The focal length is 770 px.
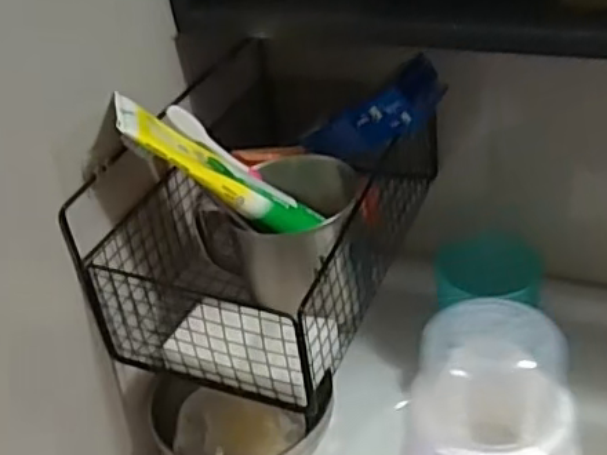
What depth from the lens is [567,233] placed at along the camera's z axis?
0.714 m

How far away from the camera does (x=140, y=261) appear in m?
0.539

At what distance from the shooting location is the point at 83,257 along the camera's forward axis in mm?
482

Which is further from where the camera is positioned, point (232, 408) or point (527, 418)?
point (232, 408)

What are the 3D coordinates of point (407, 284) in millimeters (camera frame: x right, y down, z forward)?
(85, 47, 628)

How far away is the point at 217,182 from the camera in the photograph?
478 mm

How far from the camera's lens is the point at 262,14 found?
21.92 inches

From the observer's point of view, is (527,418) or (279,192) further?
(279,192)

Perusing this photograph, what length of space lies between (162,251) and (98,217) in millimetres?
75

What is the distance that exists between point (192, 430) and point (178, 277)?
0.116 metres

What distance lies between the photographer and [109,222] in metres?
0.506

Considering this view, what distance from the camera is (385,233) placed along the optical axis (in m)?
0.569

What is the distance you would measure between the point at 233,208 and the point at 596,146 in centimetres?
63.5

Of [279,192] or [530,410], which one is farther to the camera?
[279,192]

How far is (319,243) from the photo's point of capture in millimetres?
507

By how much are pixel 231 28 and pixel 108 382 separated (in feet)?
0.870

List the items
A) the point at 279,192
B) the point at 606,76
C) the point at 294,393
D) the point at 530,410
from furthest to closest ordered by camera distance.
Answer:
the point at 606,76 → the point at 279,192 → the point at 294,393 → the point at 530,410

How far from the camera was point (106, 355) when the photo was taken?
526 mm

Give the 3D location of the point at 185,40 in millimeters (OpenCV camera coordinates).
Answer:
(-84, -133, 552)

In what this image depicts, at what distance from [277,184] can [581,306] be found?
0.321 m

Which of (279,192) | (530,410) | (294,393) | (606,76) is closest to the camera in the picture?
(530,410)

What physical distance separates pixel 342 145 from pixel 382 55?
72 mm

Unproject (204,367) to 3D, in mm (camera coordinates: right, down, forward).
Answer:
(-63, 89, 492)
